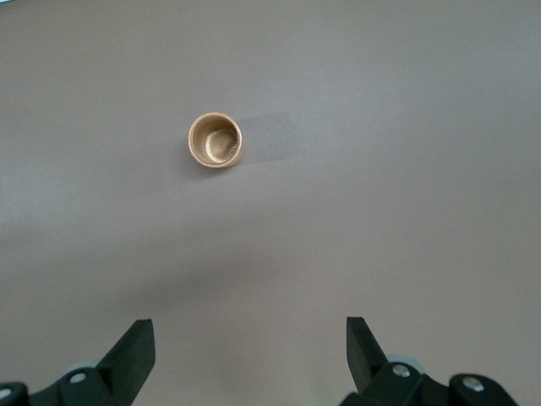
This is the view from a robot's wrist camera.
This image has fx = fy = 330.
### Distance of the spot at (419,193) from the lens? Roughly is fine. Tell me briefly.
0.64 meters from the camera.

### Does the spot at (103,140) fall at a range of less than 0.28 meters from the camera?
nope

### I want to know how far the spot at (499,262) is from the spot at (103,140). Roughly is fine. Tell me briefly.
0.81 meters or so.

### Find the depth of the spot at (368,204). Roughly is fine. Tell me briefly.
Around 0.63 meters.

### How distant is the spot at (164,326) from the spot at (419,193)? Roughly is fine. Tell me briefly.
Approximately 0.57 meters.

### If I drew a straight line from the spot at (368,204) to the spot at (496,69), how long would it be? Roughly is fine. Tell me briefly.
Somewhere around 0.35 meters.

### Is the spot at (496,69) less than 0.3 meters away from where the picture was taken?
nope

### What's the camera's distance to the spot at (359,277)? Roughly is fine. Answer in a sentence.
The spot at (359,277) sits about 0.65 meters away.

